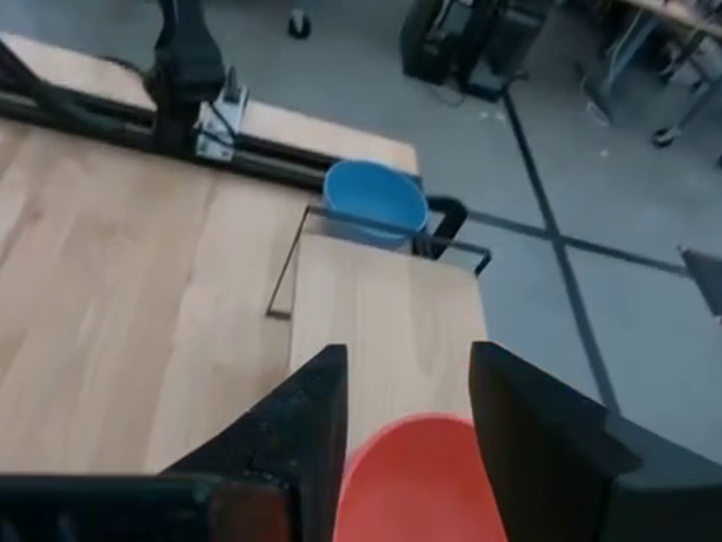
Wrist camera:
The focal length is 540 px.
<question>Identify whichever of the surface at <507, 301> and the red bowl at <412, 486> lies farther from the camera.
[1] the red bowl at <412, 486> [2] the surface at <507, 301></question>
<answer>2</answer>
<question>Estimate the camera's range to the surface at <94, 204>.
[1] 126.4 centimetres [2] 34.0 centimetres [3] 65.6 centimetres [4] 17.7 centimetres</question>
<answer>3</answer>
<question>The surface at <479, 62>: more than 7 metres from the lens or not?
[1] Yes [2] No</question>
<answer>2</answer>
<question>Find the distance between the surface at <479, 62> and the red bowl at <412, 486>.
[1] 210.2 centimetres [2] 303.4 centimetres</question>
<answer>2</answer>
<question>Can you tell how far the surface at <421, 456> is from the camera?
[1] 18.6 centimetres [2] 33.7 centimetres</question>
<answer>2</answer>
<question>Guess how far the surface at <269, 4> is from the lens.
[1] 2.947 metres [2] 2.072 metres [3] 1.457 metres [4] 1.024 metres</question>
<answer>1</answer>
